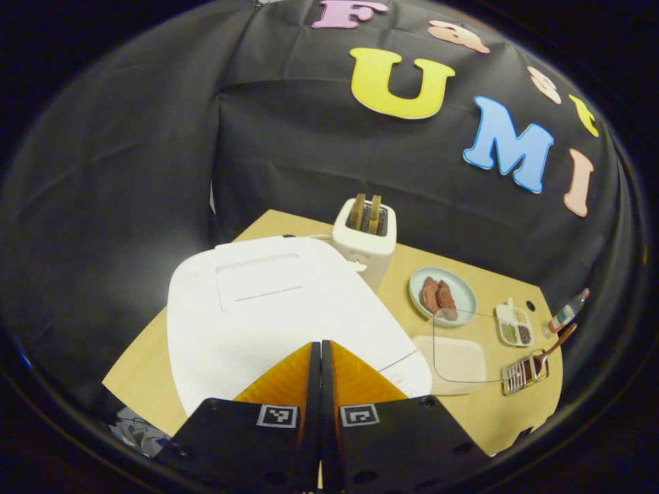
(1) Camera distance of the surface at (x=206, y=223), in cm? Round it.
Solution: 83 cm
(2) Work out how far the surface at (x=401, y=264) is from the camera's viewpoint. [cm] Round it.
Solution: 68 cm
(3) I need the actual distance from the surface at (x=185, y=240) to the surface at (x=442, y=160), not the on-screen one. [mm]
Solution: 1025 mm
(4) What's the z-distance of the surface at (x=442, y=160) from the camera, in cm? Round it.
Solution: 62 cm
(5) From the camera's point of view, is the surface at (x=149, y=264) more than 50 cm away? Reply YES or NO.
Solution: YES
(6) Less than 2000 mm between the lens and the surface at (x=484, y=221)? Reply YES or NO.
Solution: YES
